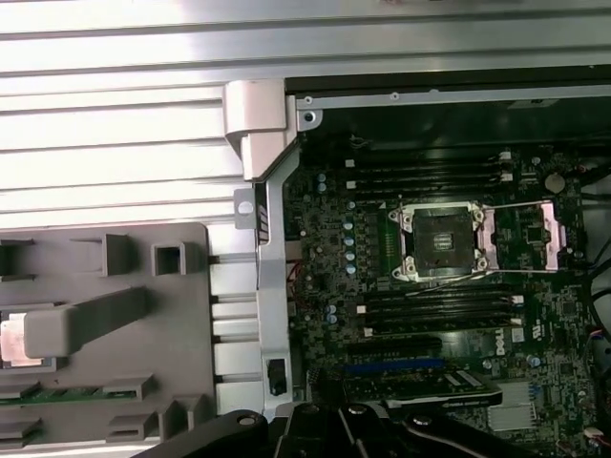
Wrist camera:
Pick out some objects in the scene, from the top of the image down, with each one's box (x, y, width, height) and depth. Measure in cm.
1. green computer motherboard: [284, 141, 314, 315], 36.3 cm
2. CPU socket: [389, 202, 109, 79], 36.2 cm
3. gray plastic panel: [0, 222, 215, 222], 37.0 cm

